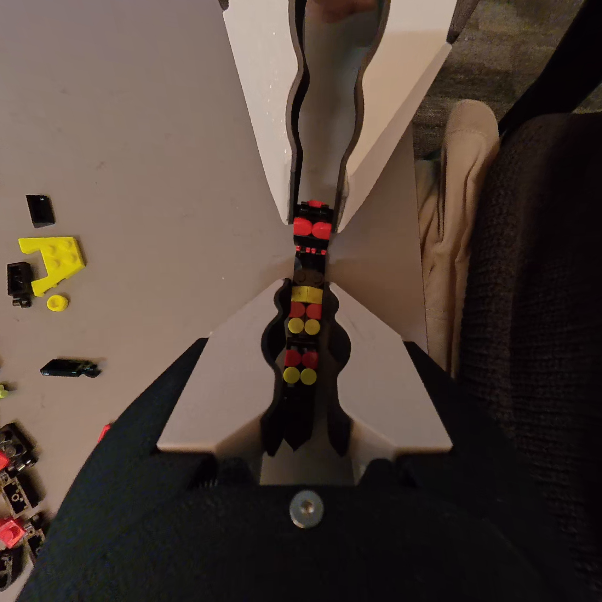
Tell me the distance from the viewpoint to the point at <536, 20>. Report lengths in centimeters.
114.3 cm
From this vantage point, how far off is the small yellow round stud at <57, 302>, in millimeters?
147 mm
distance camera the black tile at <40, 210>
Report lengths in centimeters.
15.5 cm
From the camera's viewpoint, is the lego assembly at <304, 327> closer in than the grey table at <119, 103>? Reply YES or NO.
YES
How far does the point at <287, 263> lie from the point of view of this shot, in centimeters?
15.8 cm
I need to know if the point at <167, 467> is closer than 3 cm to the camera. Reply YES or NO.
NO
